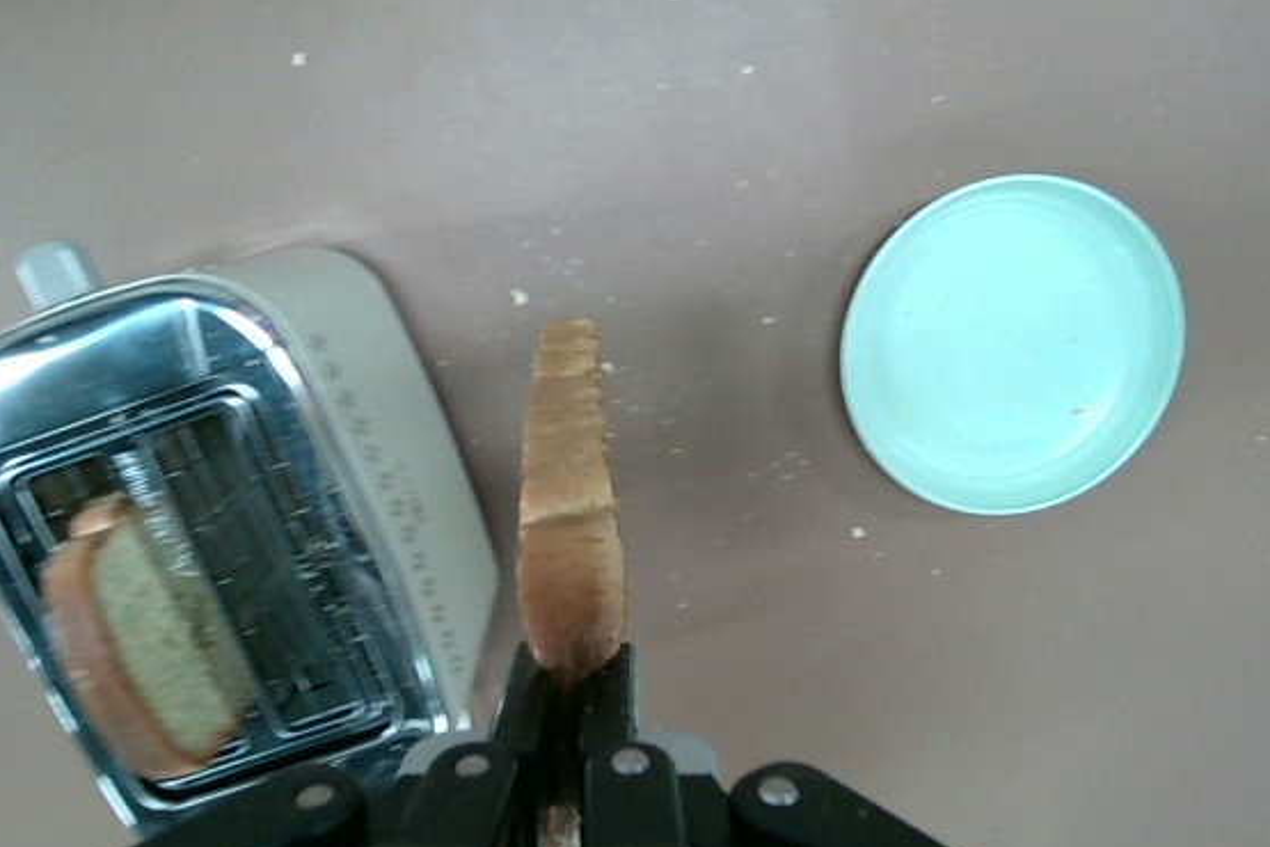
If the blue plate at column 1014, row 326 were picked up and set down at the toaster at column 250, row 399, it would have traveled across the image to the left.
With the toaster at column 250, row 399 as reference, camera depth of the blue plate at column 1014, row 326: farther.
